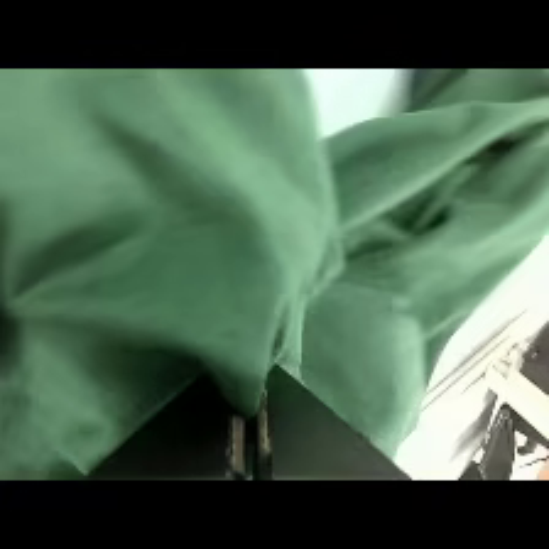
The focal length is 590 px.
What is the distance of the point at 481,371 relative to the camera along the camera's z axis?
0.530 meters

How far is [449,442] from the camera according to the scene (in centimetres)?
55.8

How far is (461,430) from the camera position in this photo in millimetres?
569

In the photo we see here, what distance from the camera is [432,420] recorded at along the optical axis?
49.8 cm

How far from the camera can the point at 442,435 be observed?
0.532 metres
